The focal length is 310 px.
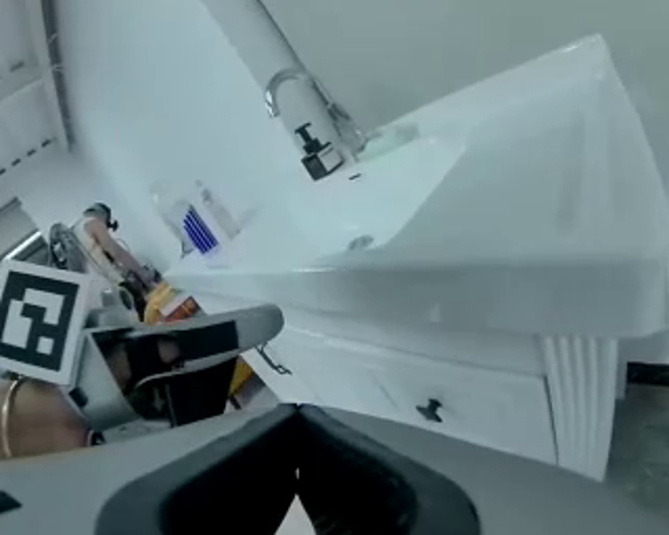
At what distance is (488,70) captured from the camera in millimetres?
618

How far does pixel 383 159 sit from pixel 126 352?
0.565 metres

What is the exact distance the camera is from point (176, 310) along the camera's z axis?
1157 mm

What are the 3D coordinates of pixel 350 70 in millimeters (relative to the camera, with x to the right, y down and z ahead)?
(52, -564, 814)

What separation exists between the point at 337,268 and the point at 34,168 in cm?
471.9

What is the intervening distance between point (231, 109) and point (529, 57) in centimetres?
87.7

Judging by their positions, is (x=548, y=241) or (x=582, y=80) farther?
(x=582, y=80)

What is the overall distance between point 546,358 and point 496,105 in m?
0.448

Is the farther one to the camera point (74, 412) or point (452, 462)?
point (74, 412)

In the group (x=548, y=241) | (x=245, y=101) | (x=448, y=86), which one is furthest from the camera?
(x=245, y=101)

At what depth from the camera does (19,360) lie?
5.06 inches

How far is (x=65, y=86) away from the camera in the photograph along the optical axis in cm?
203.2

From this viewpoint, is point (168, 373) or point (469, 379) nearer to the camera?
point (168, 373)

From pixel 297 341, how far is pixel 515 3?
0.803m

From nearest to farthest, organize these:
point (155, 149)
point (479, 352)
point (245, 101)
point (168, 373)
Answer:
1. point (168, 373)
2. point (479, 352)
3. point (245, 101)
4. point (155, 149)

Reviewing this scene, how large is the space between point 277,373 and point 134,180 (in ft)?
7.225

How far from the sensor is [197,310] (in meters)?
1.210

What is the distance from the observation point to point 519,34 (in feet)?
1.735

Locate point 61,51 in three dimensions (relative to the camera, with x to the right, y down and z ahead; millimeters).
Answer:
(-2103, -1675, 1633)

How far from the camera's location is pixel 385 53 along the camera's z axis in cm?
72.4

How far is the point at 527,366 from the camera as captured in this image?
0.741 feet

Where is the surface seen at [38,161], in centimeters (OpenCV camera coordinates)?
(-369.0, -128.9, 288.9)

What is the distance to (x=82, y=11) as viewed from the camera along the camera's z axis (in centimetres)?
110.5
